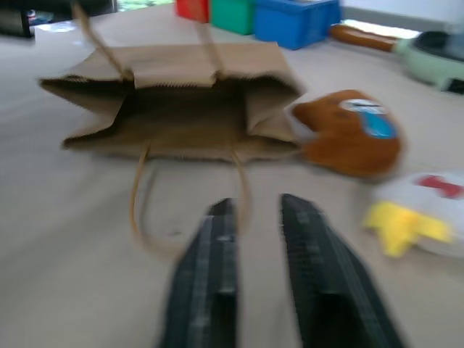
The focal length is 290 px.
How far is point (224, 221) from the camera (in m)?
0.080
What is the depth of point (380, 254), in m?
0.183
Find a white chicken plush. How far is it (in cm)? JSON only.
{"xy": [417, 208], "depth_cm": 17.4}
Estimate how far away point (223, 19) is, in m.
0.576
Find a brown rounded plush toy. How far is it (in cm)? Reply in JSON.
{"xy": [358, 141], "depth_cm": 22.4}
